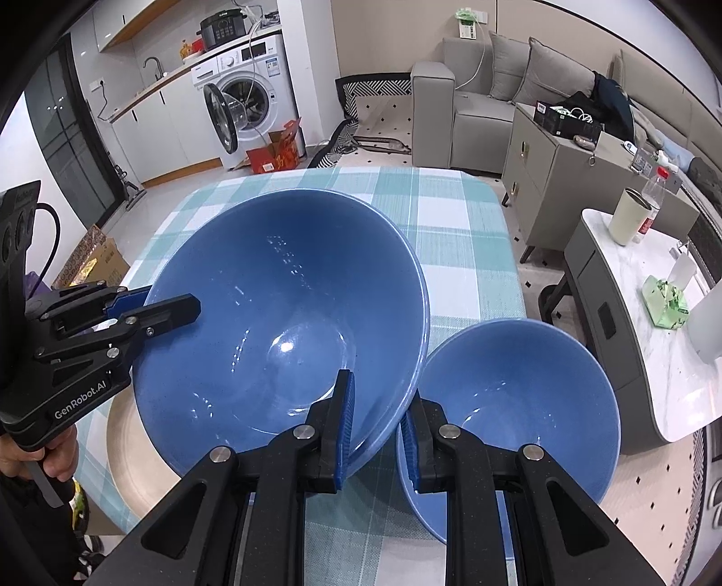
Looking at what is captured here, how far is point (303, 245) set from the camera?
0.562ft

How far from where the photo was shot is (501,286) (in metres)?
0.31

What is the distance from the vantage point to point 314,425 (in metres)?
0.08

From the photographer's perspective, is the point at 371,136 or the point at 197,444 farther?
the point at 371,136

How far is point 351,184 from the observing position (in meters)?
0.45

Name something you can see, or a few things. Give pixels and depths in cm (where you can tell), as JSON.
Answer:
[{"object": "white side table", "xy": [667, 342]}, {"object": "beige plate", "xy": [135, 450]}, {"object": "large blue bowl", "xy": [280, 328], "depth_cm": 18.9}]

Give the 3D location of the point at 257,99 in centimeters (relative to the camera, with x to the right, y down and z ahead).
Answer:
(-66.2, -120.3, 111.9)

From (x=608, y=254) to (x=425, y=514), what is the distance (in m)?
0.64

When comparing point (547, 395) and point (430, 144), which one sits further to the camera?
point (430, 144)

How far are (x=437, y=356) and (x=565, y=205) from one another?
0.75 m

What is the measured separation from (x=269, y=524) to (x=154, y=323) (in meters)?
0.13

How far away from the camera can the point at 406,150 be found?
141.3cm

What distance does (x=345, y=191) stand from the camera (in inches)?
17.32

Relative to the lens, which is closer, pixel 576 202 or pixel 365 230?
pixel 365 230

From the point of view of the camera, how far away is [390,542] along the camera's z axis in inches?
6.87

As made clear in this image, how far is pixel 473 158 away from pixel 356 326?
4.340ft

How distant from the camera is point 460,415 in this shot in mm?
205

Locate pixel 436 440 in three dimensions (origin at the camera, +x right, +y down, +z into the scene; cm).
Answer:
(1.8, 3.8, 7.5)
